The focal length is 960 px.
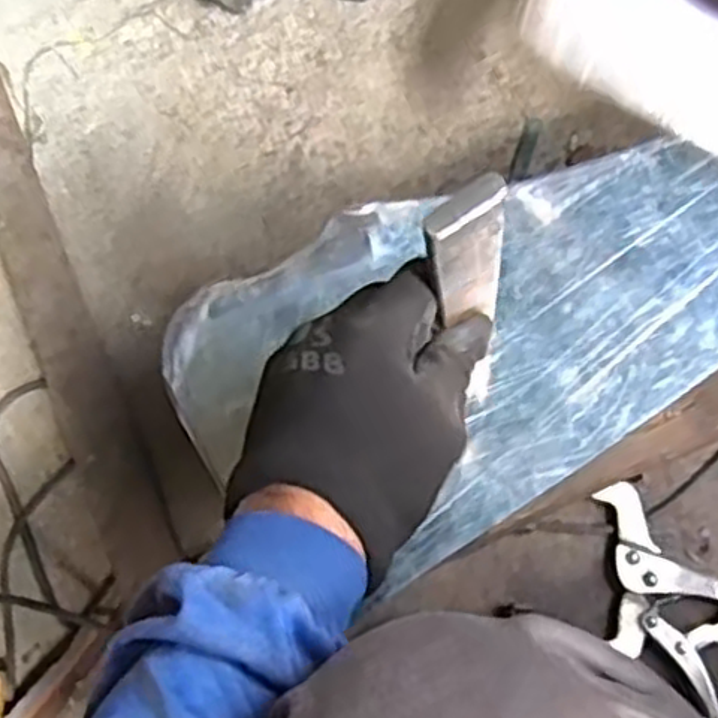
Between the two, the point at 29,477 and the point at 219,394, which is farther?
the point at 29,477

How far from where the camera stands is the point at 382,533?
1.255ft

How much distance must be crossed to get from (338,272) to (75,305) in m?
0.388

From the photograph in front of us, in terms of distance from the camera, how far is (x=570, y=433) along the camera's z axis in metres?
0.499

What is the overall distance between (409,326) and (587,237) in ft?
0.573

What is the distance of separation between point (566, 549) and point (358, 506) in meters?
0.433

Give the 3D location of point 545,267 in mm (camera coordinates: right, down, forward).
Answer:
(104, -51, 530)

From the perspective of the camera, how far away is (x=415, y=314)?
41.1 cm

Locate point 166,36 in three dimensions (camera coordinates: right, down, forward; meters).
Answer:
(-0.181, -0.307, 0.948)

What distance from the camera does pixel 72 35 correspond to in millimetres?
954

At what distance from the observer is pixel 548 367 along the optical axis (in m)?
0.515

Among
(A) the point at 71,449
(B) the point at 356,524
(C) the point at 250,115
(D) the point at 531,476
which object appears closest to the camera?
(B) the point at 356,524

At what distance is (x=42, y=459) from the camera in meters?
0.822

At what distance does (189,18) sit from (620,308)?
60.7cm

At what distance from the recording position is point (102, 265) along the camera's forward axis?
0.867 meters

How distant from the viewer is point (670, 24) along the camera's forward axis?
23.3 centimetres

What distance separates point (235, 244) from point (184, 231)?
48 mm

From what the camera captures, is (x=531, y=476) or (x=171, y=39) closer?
(x=531, y=476)

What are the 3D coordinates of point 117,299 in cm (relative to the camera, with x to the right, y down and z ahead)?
(-20.8, -5.0, 85.5)

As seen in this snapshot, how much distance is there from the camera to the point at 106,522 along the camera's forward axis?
77.5 cm

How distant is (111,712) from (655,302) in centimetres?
34.9

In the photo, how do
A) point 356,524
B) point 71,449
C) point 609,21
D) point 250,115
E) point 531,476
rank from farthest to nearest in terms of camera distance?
point 250,115, point 71,449, point 531,476, point 356,524, point 609,21

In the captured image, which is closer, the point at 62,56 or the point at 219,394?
the point at 219,394
